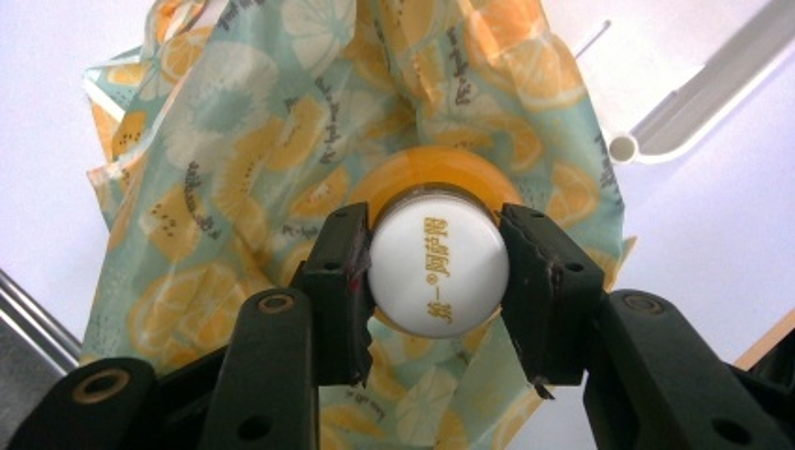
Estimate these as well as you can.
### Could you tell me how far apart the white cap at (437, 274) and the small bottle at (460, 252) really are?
Approximately 7 mm

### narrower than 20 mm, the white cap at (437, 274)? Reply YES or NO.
NO

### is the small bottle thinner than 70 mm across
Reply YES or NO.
YES

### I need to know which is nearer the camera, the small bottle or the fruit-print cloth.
The small bottle

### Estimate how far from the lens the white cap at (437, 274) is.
Approximately 91 mm

